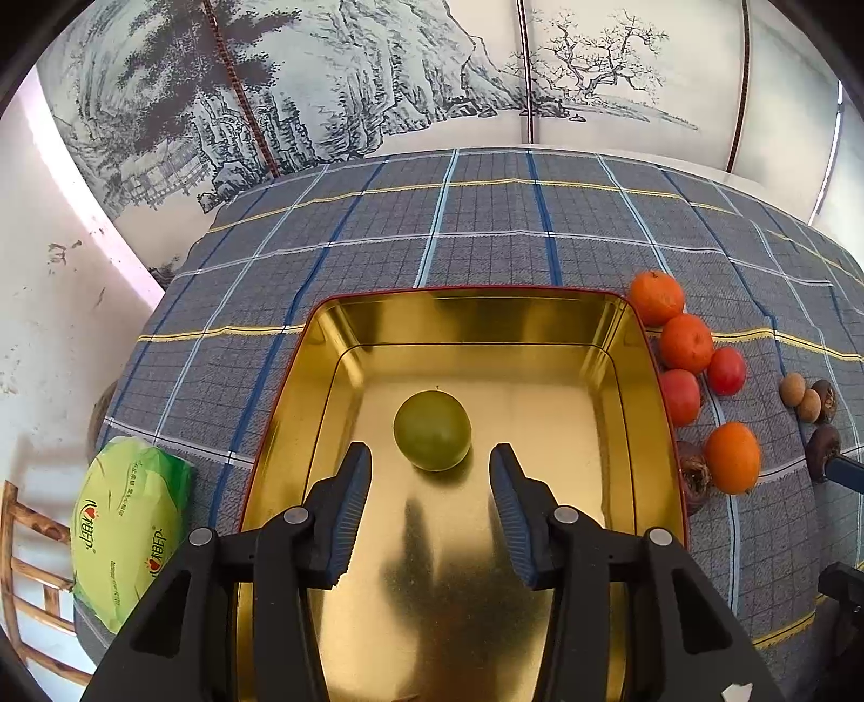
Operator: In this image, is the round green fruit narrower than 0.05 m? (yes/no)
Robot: Yes.
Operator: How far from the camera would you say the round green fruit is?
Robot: The camera is 0.143 m from the round green fruit.
